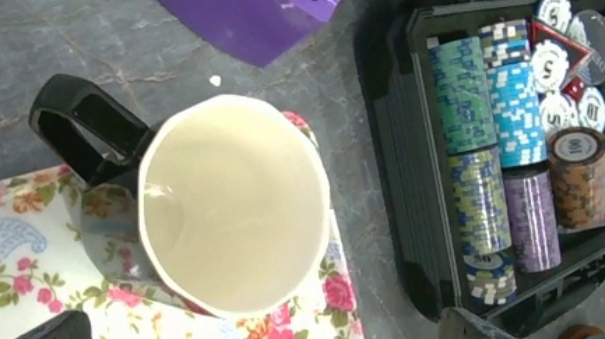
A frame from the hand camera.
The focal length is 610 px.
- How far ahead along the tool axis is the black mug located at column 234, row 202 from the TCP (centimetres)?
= 9.0
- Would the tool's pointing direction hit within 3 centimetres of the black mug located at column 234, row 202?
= no
